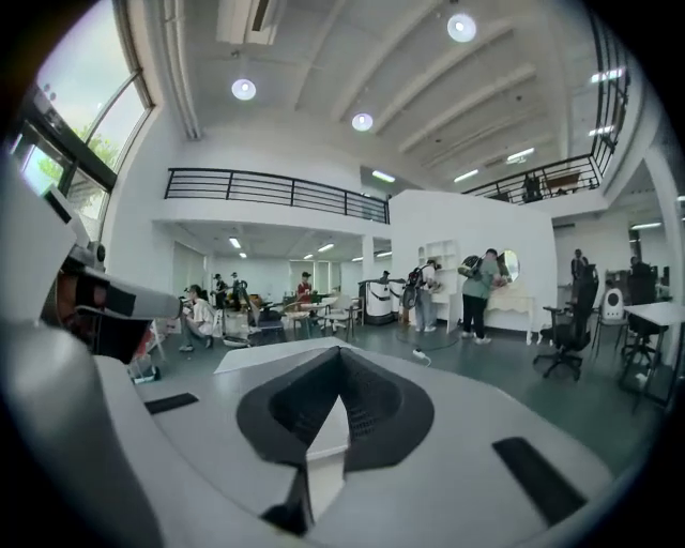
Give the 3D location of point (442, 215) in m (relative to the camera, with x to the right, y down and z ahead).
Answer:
(2.321, -1.271, 3.281)

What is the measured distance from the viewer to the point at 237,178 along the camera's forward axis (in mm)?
3042

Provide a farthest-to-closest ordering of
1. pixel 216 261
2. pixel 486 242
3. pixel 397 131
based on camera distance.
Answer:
pixel 216 261 > pixel 397 131 > pixel 486 242

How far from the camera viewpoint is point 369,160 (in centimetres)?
477.1

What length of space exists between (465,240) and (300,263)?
6.89 m

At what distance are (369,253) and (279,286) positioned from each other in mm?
4973

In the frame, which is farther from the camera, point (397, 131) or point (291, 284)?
point (291, 284)

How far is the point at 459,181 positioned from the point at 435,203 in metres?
4.78

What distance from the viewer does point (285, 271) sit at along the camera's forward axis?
7.62m

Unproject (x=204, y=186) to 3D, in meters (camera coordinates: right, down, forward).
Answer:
(-3.094, -1.894, 2.746)

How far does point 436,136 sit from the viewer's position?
425.5 cm

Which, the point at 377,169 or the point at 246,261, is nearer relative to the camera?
the point at 377,169

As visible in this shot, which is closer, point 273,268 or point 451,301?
point 451,301

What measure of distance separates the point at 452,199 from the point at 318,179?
134.97 inches

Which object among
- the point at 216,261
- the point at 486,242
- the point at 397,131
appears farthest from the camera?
the point at 216,261

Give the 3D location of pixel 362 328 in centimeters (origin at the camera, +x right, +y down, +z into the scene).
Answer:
(44.3, 126.7, 342.5)

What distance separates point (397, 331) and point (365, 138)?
19.777 feet

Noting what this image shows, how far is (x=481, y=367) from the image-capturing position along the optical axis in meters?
1.44

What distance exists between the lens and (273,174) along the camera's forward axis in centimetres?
339.0

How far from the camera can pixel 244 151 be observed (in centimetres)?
316.0

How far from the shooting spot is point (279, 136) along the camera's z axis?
3.52 metres

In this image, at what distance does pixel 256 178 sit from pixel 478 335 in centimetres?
561.2

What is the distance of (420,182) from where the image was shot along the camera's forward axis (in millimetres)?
5800
